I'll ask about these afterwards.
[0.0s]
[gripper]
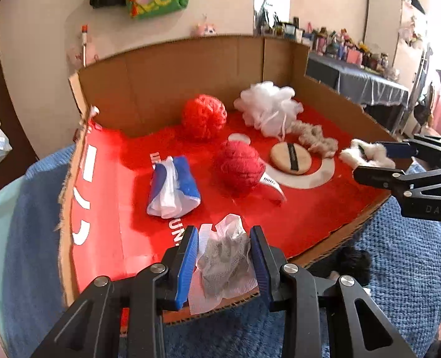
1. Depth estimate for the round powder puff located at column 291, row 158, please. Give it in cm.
22.0
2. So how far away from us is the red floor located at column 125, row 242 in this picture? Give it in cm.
14.5
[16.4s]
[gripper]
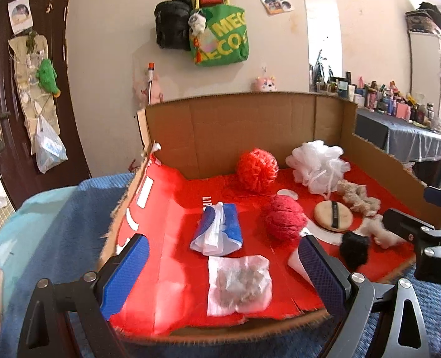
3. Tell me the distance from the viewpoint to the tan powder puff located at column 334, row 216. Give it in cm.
20.4
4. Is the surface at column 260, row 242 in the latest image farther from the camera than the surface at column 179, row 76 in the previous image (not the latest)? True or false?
False.
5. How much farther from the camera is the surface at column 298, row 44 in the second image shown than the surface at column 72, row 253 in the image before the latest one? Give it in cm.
87.0
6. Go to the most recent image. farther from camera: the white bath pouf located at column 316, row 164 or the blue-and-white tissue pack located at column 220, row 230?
white bath pouf
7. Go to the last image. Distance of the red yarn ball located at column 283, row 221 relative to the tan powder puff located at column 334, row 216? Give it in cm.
8.0
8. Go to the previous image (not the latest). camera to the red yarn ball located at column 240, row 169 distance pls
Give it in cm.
17.9
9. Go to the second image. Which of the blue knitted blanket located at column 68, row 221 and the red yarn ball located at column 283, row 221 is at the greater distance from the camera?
blue knitted blanket
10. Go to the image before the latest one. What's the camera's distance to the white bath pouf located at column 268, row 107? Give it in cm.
24.8
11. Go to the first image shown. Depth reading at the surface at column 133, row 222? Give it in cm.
16.6
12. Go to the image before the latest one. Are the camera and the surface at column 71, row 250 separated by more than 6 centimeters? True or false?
True.
